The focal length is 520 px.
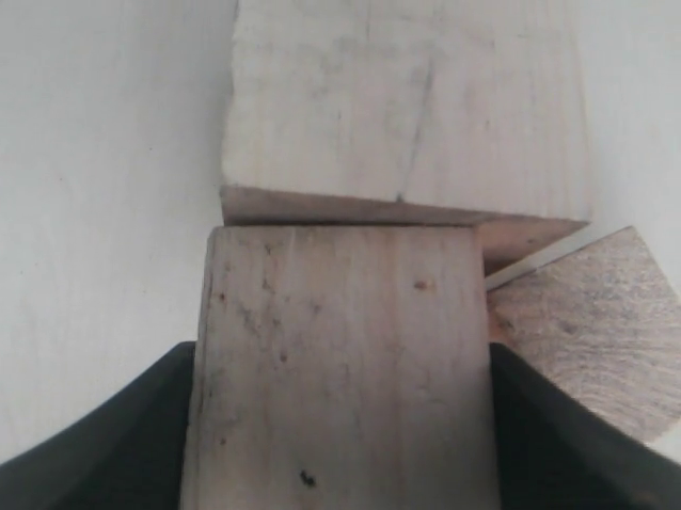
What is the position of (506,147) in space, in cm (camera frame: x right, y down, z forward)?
(3.5, -2.3, 11.0)

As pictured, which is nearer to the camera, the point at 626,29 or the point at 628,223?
the point at 628,223

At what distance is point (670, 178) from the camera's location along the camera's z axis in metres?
0.215

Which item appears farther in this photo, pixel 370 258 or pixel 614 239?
pixel 614 239

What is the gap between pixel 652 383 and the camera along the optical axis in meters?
0.128

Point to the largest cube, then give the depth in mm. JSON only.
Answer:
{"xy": [411, 107], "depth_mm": 109}

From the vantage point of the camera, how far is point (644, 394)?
0.417ft

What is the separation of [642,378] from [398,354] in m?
0.064

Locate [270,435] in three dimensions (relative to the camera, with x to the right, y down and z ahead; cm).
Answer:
(-1.3, 3.4, 10.2)

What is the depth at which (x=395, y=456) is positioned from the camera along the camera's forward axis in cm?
10.3

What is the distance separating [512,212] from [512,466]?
0.166ft

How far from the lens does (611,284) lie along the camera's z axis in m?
0.135

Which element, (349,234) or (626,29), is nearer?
(349,234)

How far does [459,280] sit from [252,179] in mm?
48

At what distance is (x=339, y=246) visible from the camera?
0.111 metres

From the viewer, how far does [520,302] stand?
0.131 meters

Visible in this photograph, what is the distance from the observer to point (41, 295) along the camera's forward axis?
0.540ft
